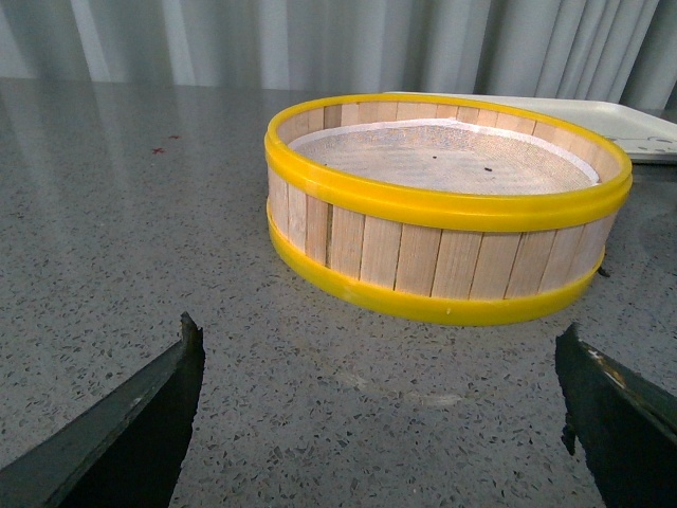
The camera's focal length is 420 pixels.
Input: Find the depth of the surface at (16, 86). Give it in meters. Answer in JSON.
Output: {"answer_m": 0.640}
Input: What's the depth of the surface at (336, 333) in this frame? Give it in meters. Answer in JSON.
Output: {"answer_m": 0.199}
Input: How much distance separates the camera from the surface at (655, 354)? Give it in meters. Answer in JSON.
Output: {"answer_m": 0.197}
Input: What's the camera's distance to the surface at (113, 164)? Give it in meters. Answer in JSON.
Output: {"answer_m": 0.371}
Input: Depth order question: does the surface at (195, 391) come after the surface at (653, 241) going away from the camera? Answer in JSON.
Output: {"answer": false}
